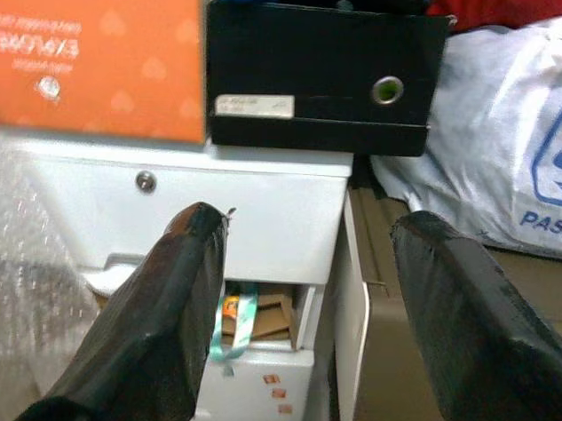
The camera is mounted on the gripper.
distance from camera to the spot at 382,86	31.5 centimetres
viewer distance to the spot at 452,82	38.0 centimetres
lens-to-spot at 311,92 distance	32.3 centimetres
the spot at 455,338 depth	6.8 centimetres
the spot at 192,299 observed depth	6.6 centimetres
